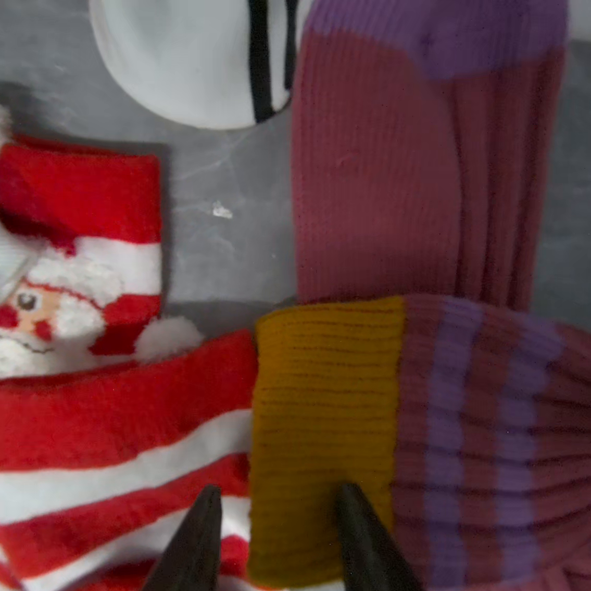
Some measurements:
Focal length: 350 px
From the camera's view, if the gripper moved a little rightward, would the space between it and the red-and-white striped sock at (x=89, y=465) get larger or smaller?
(a) smaller
(b) larger
b
If a robot asked for the item further right, in the camera's view, chose wrongly, which did it take, the red-and-white striped sock at (x=89, y=465) or the maroon-purple sock at (x=539, y=443)?
(a) the red-and-white striped sock
(b) the maroon-purple sock
a
